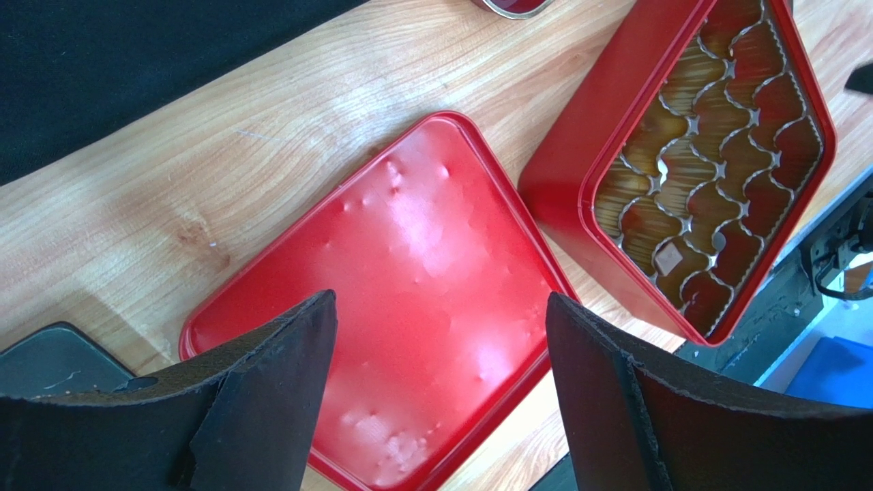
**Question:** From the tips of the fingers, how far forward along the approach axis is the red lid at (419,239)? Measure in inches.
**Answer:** Still 3.2 inches.

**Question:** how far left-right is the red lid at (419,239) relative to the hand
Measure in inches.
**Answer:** Should be 0.5 inches to the left.

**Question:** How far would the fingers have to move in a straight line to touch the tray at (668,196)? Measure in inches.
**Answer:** 8.4 inches from the fingertips.

